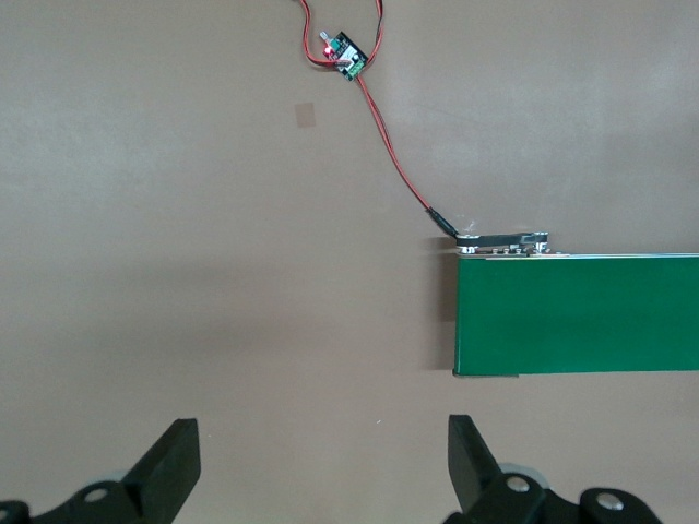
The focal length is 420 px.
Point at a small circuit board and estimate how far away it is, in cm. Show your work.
Position in the image: (341, 48)
Edge pixels: (321, 33), (360, 71)
Size in the image = √((360 - 321)² + (71 - 33)²) = 54 px
Real size ≈ 6.7 cm
Depth = focal length × real size / size in the image = 420 × 6.7 / 54 = 52.1 cm
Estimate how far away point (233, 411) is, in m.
0.611
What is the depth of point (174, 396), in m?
0.606
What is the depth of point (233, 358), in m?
0.597
